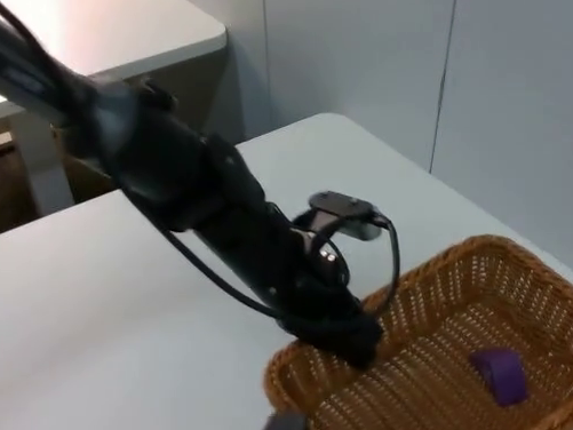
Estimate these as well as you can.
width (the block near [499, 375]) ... 39 millimetres
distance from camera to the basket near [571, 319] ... 684 millimetres
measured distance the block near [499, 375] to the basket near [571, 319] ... 93 millimetres
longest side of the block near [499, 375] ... 59 millimetres
